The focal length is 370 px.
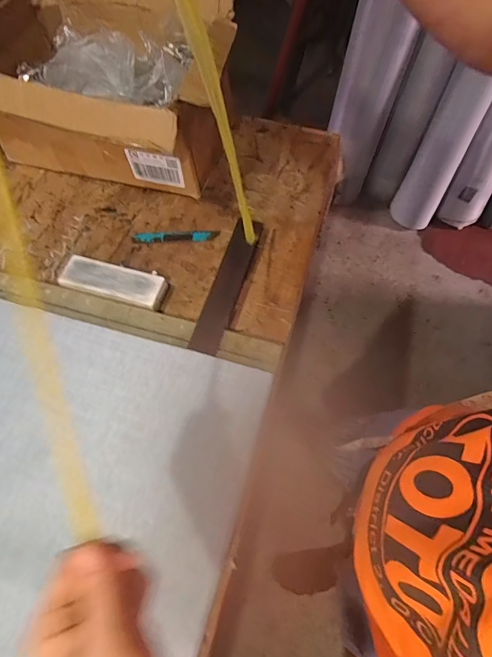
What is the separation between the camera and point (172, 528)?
0.47 meters

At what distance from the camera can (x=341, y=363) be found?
1.45m

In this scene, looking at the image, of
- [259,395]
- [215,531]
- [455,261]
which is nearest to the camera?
[215,531]

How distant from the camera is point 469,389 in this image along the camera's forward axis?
4.560 feet

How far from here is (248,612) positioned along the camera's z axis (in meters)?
1.12

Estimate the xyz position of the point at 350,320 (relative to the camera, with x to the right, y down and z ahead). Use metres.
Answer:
(0.430, -0.031, 1.542)

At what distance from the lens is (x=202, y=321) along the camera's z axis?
61.9 centimetres

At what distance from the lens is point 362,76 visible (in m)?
1.23

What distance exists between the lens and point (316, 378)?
4.618 ft

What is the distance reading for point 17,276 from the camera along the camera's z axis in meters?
0.68

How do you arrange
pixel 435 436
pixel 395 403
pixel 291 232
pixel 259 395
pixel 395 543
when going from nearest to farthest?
pixel 395 543 → pixel 435 436 → pixel 259 395 → pixel 291 232 → pixel 395 403

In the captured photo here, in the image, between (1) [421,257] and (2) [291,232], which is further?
(1) [421,257]

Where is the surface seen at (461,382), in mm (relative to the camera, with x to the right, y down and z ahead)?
(813, 202, 1407)

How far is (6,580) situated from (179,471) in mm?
230

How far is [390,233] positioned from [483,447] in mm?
1600

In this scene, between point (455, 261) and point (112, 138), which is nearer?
point (112, 138)

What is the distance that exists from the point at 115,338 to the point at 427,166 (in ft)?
4.63

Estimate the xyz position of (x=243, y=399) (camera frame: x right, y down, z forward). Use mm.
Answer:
(-4, 105, 550)

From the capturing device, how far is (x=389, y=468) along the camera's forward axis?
369mm

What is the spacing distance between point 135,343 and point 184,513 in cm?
26.0

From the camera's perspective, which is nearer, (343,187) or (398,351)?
(398,351)

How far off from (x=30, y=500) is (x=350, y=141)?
5.157 ft

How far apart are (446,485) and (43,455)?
496 millimetres
